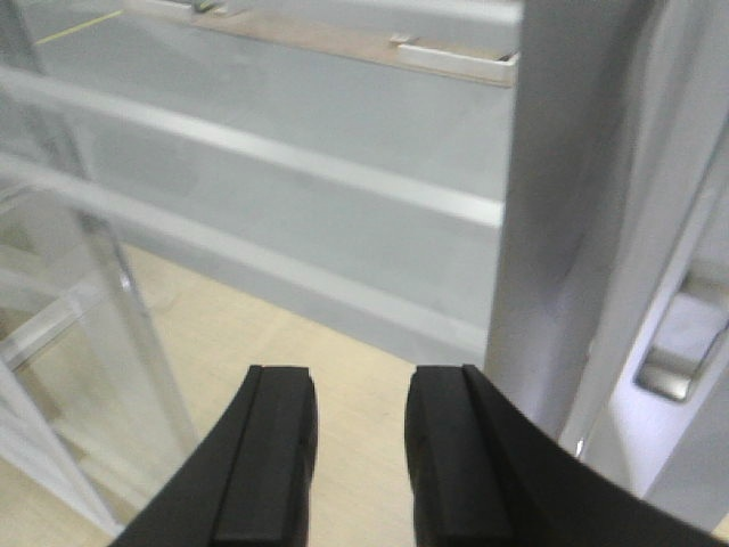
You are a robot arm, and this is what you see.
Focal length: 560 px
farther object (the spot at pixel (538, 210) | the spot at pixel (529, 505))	The spot at pixel (538, 210).
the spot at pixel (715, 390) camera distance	253 millimeters.
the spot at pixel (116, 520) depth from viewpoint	1004 millimeters.
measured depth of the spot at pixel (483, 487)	81 millimeters.
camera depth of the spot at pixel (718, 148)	193 millimeters.
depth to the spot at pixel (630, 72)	199 millimeters.
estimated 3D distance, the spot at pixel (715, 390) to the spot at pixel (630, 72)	149 millimeters.
